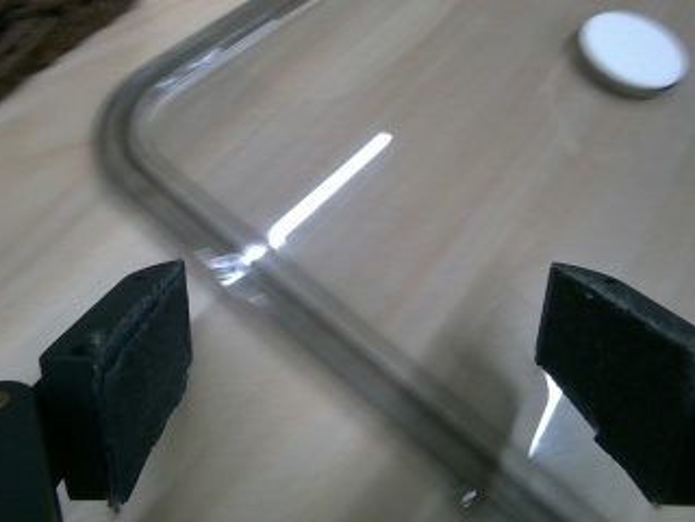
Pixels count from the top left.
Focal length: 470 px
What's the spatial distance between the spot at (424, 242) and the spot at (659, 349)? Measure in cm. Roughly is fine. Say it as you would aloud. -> six centimetres
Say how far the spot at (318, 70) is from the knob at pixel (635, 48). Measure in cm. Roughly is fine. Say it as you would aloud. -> eleven centimetres
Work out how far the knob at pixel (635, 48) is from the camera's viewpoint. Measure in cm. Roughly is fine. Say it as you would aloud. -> sixteen centimetres
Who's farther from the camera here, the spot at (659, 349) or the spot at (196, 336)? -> the spot at (196, 336)
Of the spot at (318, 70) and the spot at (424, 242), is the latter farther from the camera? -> no
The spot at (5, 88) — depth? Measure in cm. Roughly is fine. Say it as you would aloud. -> twelve centimetres
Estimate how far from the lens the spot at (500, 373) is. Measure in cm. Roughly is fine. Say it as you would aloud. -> eleven centimetres
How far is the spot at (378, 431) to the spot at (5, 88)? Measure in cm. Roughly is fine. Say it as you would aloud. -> thirteen centimetres
